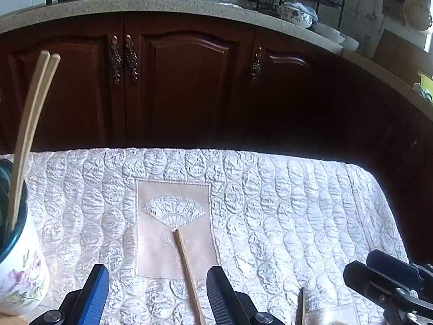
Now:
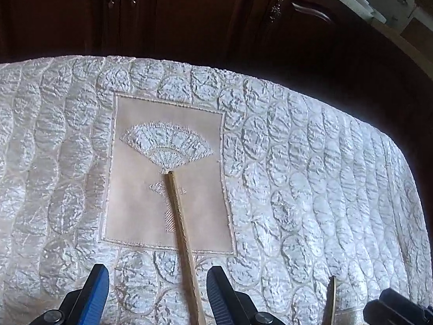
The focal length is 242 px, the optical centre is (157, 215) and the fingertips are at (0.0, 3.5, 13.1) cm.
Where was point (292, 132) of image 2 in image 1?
[262, 188]
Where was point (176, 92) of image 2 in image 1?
[176, 174]
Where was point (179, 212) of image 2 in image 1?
[184, 255]
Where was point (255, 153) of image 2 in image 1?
[234, 209]
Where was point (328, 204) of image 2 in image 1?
[296, 236]
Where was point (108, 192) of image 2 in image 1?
[137, 246]
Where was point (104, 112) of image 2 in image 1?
[129, 192]
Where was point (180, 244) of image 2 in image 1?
[185, 275]
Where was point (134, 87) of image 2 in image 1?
[148, 173]
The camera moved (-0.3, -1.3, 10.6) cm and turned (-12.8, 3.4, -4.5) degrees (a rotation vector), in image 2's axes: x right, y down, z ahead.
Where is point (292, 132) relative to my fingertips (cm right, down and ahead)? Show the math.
In image 1: (262, 188)
Lens distortion: too large to triangulate
Depth: about 22.0 cm
Right of the camera: about 14.7 cm
Down from the camera: about -8.9 cm
Offset = (right, down, depth) - fingertips = (14.7, -8.9, 22.0) - (0.0, 3.5, 13.1) = (14.7, -12.4, 8.9) cm
Between the fingers? no
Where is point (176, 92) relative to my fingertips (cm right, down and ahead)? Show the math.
In image 1: (176, 174)
Lens distortion: too large to triangulate
Depth: about 20.3 cm
Right of the camera: about 1.8 cm
Down from the camera: about -11.3 cm
Offset = (right, down, depth) - fingertips = (1.8, -11.3, 20.3) - (0.0, 3.5, 13.1) = (1.8, -14.8, 7.2) cm
Between the fingers? no
